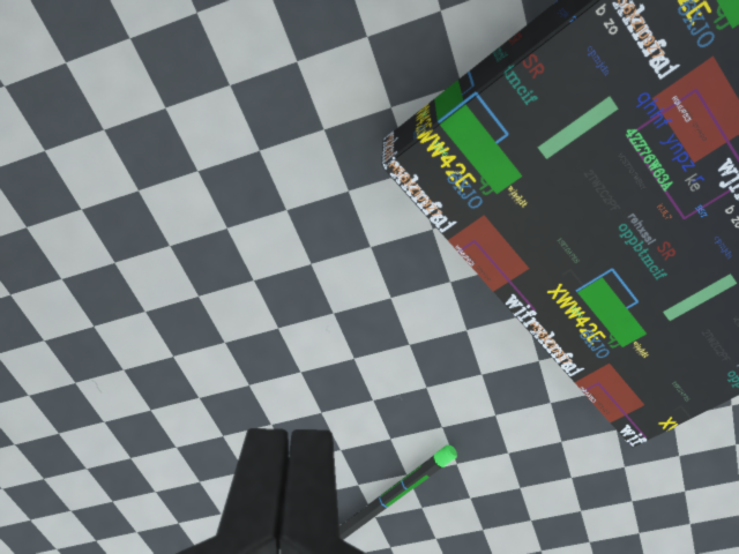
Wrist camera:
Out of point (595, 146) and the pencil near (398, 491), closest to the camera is point (595, 146).
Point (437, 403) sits 0.31 m from the camera.
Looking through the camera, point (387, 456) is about 0.32 m away.
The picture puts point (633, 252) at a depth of 0.23 m.
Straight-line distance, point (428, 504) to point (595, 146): 0.20 m.
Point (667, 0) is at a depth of 0.19 m.
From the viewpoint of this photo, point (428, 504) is 0.34 m away.
